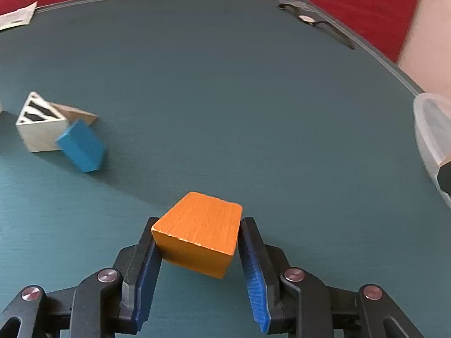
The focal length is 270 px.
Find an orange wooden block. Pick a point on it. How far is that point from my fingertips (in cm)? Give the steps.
Where the fingertips would meet: at (204, 225), depth ~ 13.1 cm
Orange wooden block: at (199, 233), depth ~ 9.1 cm
Forward = object depth - fingertip depth = 9.1 - 13.1 = -4.0 cm
Right of the fingertips ~ -0.1 cm
Down from the fingertips ~ -0.7 cm
Distance = sqrt(forward**2 + right**2 + down**2) = sqrt((-4.0)**2 + (-0.1)**2 + (-0.7)**2) = 4.1 cm
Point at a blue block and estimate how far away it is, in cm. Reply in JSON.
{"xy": [82, 146], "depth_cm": 15.5}
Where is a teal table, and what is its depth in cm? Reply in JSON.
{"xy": [245, 111], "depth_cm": 23.1}
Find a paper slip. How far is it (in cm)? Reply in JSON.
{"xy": [1, 23], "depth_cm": 35.0}
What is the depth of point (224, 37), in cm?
33.0
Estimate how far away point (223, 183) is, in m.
0.18
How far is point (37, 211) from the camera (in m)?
0.15
